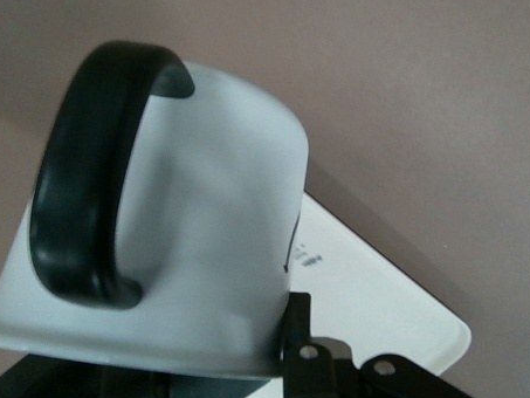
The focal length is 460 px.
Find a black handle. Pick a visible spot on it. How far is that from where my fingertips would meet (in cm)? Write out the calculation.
Where the fingertips would meet: pixel (278, 334), depth: about 16.4 cm
Black handle: pixel (88, 151), depth: about 9.1 cm
Ahead = object depth - fingertip depth = 9.1 - 16.4 = -7.3 cm
Right of the fingertips: about -3.4 cm
Down from the fingertips: about -6.5 cm
Straight-line distance = sqrt(ahead^2 + right^2 + down^2) = sqrt((-7.3)^2 + (-3.4)^2 + (-6.5)^2) = 10.3 cm
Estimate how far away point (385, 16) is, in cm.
30.9
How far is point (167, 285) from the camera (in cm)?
11.7
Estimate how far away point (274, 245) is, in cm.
14.7
